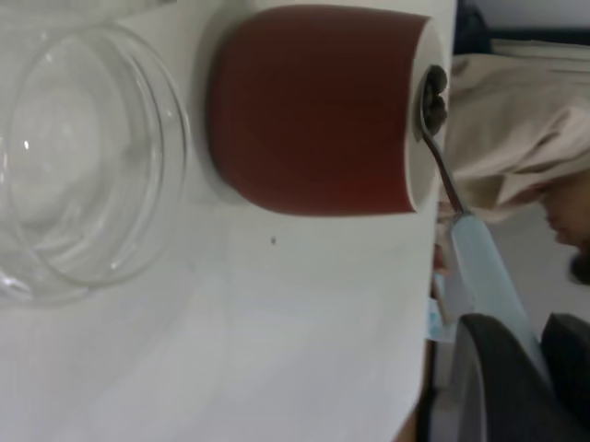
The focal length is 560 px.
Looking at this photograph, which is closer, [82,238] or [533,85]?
[82,238]

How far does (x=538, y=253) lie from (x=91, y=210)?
54.99 inches

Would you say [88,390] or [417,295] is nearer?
[88,390]

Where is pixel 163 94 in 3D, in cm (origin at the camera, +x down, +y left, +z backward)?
(-5.0, 5.1, -21.2)

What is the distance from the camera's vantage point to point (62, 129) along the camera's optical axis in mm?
171

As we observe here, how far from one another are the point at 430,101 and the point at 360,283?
11.08 inches

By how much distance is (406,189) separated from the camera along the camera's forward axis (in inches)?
8.43

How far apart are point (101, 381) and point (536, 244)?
1.375 meters

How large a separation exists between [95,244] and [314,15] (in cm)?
12.3

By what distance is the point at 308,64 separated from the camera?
21.2cm

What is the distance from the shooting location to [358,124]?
8.11 inches

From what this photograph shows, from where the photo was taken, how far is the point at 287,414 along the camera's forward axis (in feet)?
1.176

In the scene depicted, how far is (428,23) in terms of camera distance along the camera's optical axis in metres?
0.218

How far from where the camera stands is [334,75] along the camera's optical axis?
208 millimetres

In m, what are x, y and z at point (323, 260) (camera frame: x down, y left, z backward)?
(0.022, -0.015, -0.389)

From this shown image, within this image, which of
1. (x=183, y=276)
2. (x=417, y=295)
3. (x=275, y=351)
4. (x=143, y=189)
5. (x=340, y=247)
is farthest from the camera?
(x=417, y=295)

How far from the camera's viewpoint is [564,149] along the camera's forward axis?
0.975 metres

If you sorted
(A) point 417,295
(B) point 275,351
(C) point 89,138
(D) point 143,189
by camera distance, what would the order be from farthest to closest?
(A) point 417,295 > (B) point 275,351 > (D) point 143,189 > (C) point 89,138

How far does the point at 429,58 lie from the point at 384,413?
480 mm

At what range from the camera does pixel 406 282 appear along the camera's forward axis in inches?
25.38

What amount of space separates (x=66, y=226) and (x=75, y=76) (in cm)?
4.6

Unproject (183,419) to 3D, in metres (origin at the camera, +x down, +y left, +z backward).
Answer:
(0.085, 0.052, -0.252)

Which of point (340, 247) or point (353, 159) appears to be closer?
point (353, 159)
